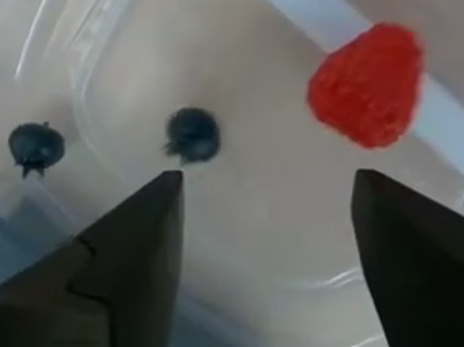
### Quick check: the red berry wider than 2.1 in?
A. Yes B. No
B.

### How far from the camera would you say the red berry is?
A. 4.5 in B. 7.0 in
A.

